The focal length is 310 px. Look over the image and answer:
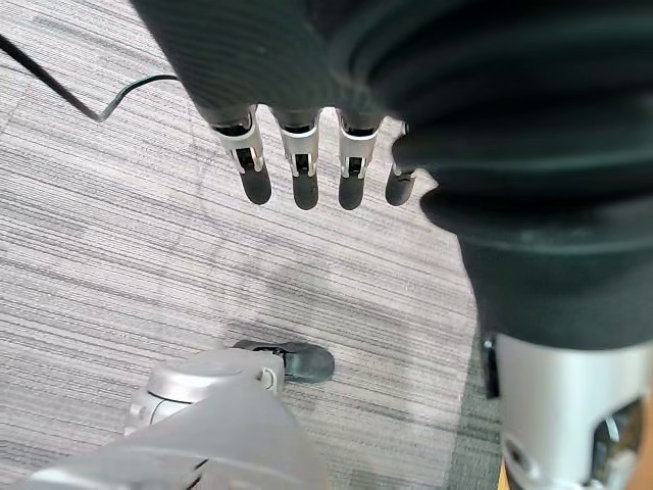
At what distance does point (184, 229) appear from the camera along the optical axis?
21.17 inches

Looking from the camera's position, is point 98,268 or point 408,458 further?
point 408,458

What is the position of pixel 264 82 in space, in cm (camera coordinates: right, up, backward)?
(-1.9, 4.6, -8.3)

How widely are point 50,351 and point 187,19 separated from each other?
23.76 inches

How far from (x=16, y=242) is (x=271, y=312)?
0.411 metres

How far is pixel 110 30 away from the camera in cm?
56.0

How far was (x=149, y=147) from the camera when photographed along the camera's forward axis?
21.52 inches

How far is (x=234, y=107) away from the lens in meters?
0.102

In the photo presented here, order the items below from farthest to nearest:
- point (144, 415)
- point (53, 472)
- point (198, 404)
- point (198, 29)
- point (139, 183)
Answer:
1. point (139, 183)
2. point (144, 415)
3. point (198, 404)
4. point (53, 472)
5. point (198, 29)

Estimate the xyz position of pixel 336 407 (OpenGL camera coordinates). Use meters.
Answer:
(0.000, -0.270, -0.545)

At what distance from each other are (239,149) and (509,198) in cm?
13.4

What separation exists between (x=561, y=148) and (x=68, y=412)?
25.57 inches

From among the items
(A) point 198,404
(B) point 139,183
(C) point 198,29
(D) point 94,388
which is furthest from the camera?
(B) point 139,183

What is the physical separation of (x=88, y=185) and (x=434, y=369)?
0.693 m

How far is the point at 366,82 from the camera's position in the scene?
0.067 meters

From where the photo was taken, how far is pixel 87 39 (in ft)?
1.797

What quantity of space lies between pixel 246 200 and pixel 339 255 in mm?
201

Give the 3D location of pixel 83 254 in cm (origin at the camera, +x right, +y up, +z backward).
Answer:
(-40.7, 0.0, -49.8)

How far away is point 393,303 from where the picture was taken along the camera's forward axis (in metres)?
0.600

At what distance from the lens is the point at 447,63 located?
48mm

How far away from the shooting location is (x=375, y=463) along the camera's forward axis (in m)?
0.543

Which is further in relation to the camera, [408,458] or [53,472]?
[408,458]

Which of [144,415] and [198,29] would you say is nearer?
[198,29]
